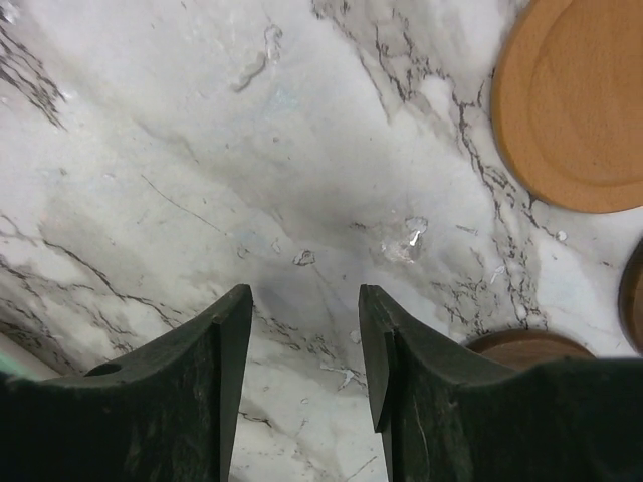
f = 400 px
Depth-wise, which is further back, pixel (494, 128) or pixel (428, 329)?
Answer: Pixel (494, 128).
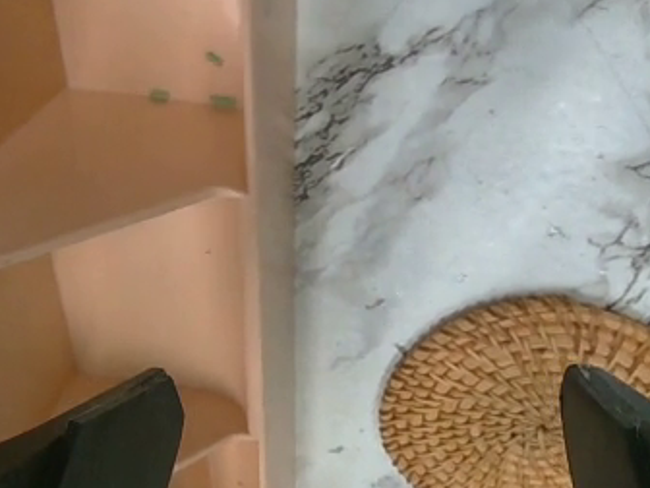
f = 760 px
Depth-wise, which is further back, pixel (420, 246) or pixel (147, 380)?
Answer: Pixel (420, 246).
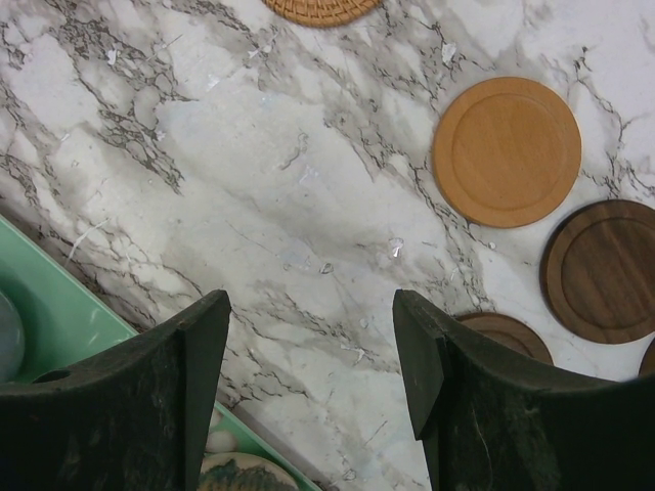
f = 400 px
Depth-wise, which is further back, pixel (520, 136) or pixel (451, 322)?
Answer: Pixel (520, 136).
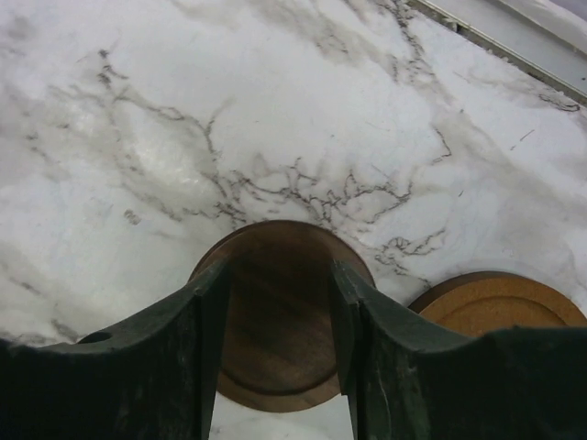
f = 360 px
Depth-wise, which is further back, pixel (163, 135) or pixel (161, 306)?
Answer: Pixel (163, 135).
